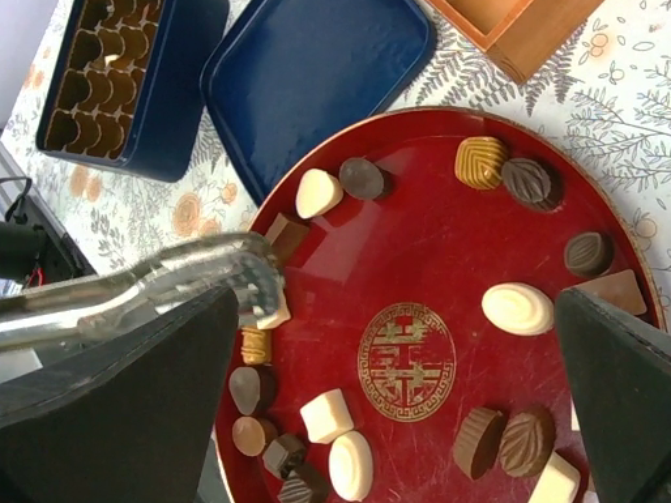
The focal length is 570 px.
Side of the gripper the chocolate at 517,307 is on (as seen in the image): right
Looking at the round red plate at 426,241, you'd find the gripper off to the left in this shot.
